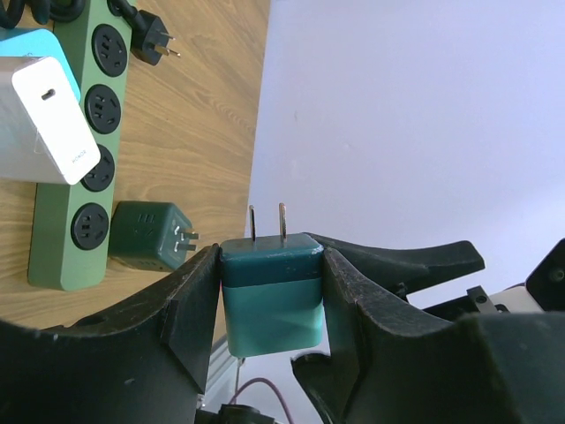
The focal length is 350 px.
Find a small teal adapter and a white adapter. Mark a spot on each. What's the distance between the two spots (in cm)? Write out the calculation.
Small teal adapter: pixel (271, 274), depth: about 13.3 cm
White adapter: pixel (48, 143), depth: about 15.2 cm
Gap in the image plane: about 11.4 cm
Depth gap = 15.2 - 13.3 = 1.9 cm
Straight-line distance = sqrt(gap in the image plane^2 + depth gap^2) = sqrt(11.4^2 + 1.9^2) = 11.6 cm
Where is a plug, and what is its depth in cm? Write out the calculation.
Location: (152, 234)
Edge pixels: (151, 269), (157, 202)
Size in the image = sqrt((157 - 151)^2 + (269 - 202)^2) = 67 px
Real size: about 6.4 cm
Depth = focal length * real size / size in the image = 350 * 6.4 / 67 = 33.4 cm
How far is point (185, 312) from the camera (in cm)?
9.7
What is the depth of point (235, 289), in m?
0.132
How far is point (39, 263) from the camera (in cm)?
24.3
